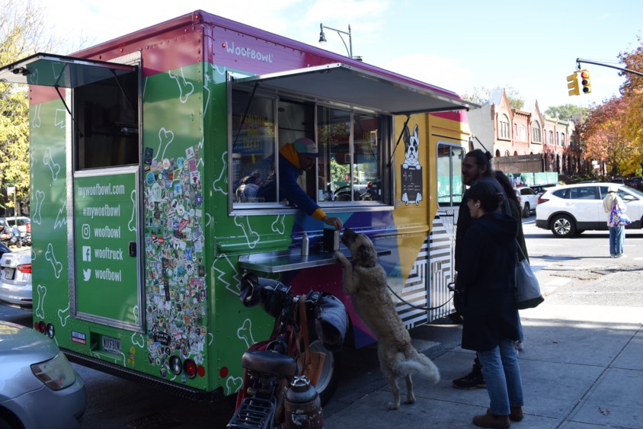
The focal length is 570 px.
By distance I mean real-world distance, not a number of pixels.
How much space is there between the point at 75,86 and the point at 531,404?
467 centimetres

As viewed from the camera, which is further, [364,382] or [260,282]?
[364,382]

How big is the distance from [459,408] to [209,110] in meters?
3.14

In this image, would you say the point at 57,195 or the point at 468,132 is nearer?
the point at 57,195

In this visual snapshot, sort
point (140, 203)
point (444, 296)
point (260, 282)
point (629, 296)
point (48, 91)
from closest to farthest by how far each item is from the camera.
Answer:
point (260, 282)
point (140, 203)
point (48, 91)
point (444, 296)
point (629, 296)

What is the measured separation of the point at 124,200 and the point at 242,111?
118 centimetres

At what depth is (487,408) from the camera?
473 centimetres

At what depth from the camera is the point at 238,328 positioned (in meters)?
4.13

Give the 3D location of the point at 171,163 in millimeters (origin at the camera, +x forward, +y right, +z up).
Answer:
(4151, -1097, 374)

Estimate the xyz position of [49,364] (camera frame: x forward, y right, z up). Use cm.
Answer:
(358, -172, -95)

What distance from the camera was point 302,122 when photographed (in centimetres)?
515

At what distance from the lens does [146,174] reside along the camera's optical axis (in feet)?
14.2

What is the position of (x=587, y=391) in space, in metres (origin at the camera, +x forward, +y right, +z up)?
(5.03, 2.32, -1.54)

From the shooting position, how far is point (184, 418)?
4.81 m

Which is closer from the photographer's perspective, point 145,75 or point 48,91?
point 145,75

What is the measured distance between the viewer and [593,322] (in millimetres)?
7721

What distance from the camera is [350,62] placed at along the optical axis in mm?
5144

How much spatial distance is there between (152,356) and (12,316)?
6.98 metres

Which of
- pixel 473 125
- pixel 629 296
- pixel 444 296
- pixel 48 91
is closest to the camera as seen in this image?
pixel 48 91

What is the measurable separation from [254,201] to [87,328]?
5.90 ft

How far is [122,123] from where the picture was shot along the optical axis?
195 inches

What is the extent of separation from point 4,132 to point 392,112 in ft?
69.3

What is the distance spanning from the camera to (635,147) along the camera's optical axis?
1618 inches
